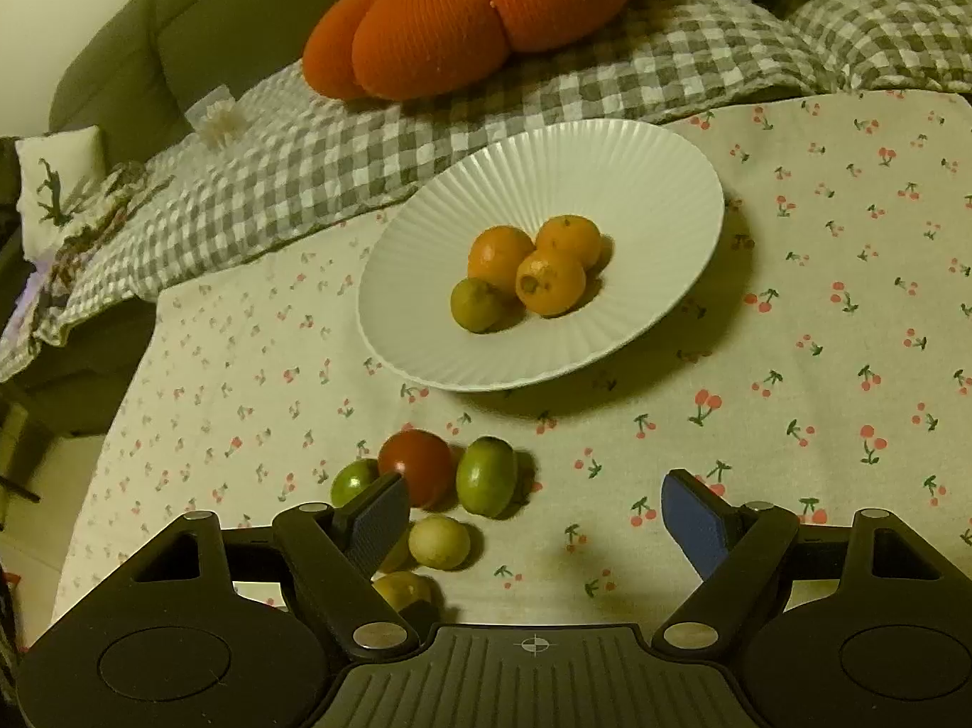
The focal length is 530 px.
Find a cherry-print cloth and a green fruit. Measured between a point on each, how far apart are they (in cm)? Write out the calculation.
Cherry-print cloth: at (889, 332), depth ≈ 20.9 cm
Green fruit: at (486, 470), depth ≈ 21.9 cm
Offset in the image plane ≈ 19.5 cm
Depth offset = 21.9 − 20.9 = 1.0 cm
Distance = √(offset in the image plane² + depth offset²) = √(19.5² + 1.0²) = 19.5 cm
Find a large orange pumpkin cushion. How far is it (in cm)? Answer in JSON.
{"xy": [427, 28], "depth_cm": 32.9}
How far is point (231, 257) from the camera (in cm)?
46.2
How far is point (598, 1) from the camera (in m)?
0.33
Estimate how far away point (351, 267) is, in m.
0.38
